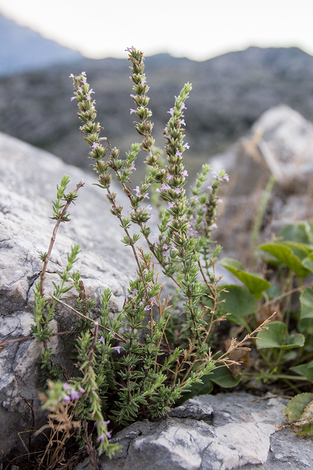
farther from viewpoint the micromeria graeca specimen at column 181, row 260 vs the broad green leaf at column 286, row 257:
broad green leaf
